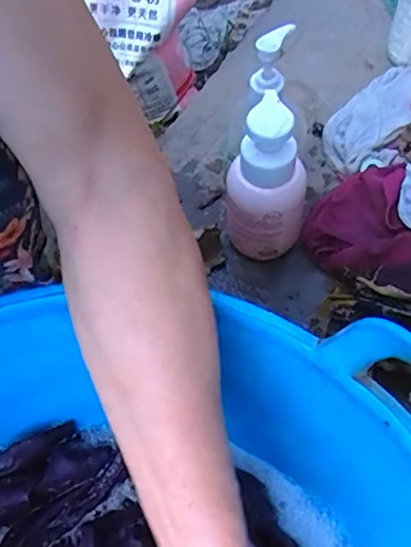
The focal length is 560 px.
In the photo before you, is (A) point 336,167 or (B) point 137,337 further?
(A) point 336,167

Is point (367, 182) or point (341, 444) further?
point (367, 182)

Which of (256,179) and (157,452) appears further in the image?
(256,179)

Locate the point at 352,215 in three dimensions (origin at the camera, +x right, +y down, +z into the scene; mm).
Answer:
(137, -54, 528)

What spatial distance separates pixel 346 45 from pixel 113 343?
602mm

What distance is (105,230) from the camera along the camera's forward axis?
9.89 inches

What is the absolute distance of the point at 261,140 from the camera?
0.425m

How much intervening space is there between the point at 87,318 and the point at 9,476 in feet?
0.569

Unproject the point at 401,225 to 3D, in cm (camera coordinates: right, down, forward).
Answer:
(16.6, -4.0, 48.0)

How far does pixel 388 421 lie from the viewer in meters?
0.282

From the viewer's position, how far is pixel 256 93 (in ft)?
1.580

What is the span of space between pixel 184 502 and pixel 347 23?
67.2cm

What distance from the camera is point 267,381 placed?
0.340 m

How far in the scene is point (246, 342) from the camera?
329 millimetres

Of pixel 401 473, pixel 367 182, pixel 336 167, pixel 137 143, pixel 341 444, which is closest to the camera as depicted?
pixel 137 143

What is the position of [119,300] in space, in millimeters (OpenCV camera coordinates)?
(-39, 12, 256)

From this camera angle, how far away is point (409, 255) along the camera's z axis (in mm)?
459

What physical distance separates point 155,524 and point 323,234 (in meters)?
0.317

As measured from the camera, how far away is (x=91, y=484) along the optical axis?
0.385 metres

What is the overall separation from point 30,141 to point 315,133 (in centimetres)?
45.4

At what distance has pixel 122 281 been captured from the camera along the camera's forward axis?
255 millimetres

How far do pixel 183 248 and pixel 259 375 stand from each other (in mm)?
115

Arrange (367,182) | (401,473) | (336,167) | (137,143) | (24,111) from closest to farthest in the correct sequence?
(24,111), (137,143), (401,473), (367,182), (336,167)
